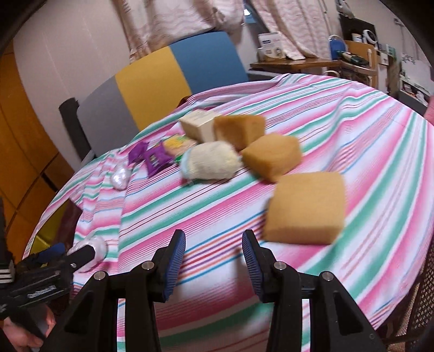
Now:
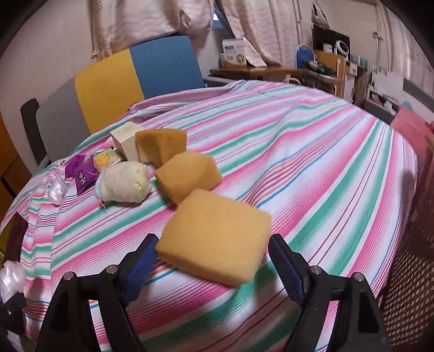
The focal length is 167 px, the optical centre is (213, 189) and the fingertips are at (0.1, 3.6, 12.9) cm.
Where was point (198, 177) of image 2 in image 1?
[288, 155]
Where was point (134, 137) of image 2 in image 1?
[213, 121]
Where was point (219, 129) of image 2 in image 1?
[284, 118]
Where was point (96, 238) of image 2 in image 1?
[185, 213]
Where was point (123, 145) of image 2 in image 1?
[201, 129]
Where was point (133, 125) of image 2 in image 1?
[203, 112]
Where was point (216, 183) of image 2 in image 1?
[298, 162]
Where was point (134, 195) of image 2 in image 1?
[227, 170]
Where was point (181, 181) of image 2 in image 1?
[277, 156]
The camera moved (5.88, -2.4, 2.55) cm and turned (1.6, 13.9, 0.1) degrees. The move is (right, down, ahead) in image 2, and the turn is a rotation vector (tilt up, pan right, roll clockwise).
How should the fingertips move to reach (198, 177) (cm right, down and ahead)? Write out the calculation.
Match in image 1: (288, 155)
Lens distortion: too large to triangulate
Depth by eye ≈ 16.6 cm
Right of the camera = (x − centre x) × depth / focal length = (198 − 213) × 16.6 / 167 = -1.5 cm
Down from the camera = (y − centre y) × depth / focal length = (177 − 189) × 16.6 / 167 = -1.2 cm
From the fingertips = (right, down, depth) − fingertips = (-1.5, -1.2, 16.6) − (0.1, 3.6, 12.9) = (-1.6, -4.8, 3.7) cm
Between the fingers? no
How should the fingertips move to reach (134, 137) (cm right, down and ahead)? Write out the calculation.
Match in image 1: (213, 121)
Lens distortion: too large to triangulate
Depth by eye ≈ 23.4 cm
Right of the camera ≈ -12.4 cm
Down from the camera ≈ -8.2 cm
From the fingertips = (right, down, depth) − fingertips = (-12.4, -8.2, 23.4) − (0.1, 3.6, 12.9) = (-12.5, -11.8, 10.5) cm
Between the fingers? no
